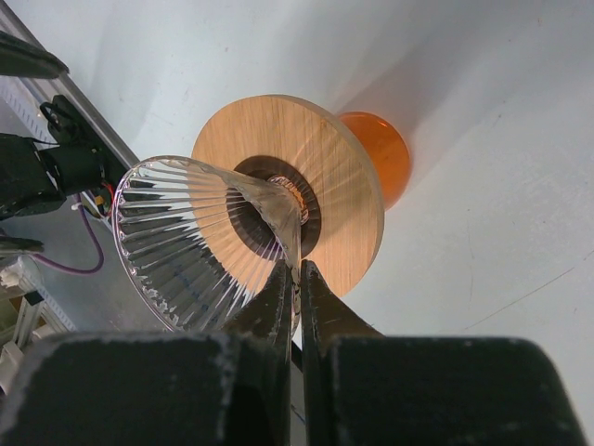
proximity winner the spot at <125, 327> vs the spot at <569, 385>	The spot at <569, 385>
the spot at <499, 92> observed depth	0.24 metres
the spot at <263, 143> or the spot at <442, 129> farther away	The spot at <442, 129>
depth to the spot at <207, 192>	0.19 metres
the spot at <510, 94> distance from lens	0.24 metres
